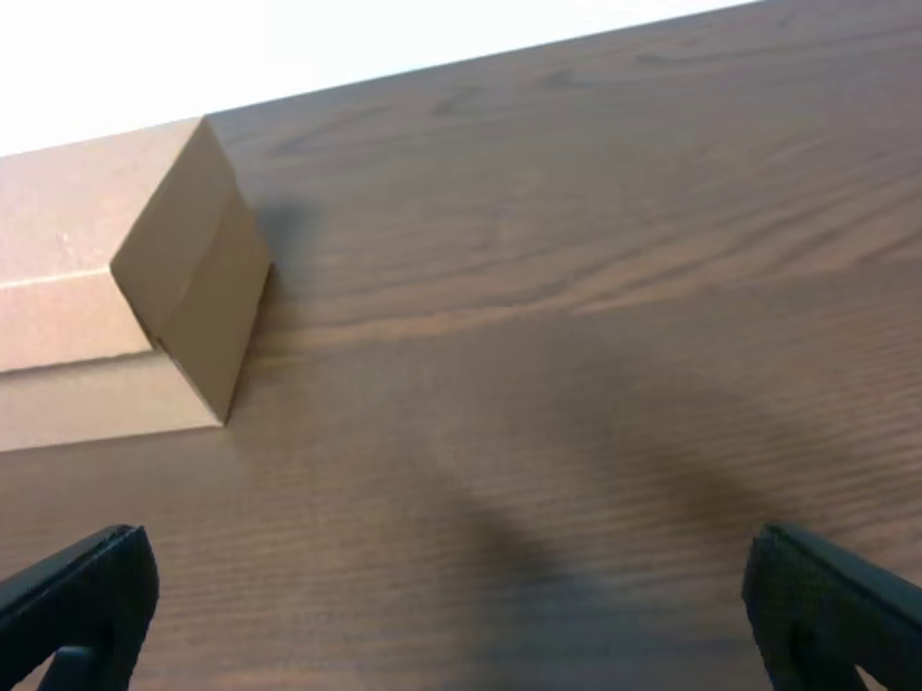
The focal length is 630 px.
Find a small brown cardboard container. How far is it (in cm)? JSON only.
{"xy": [52, 269], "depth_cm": 24.0}
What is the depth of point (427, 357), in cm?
31.7
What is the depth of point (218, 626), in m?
0.237
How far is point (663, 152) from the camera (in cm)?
40.7
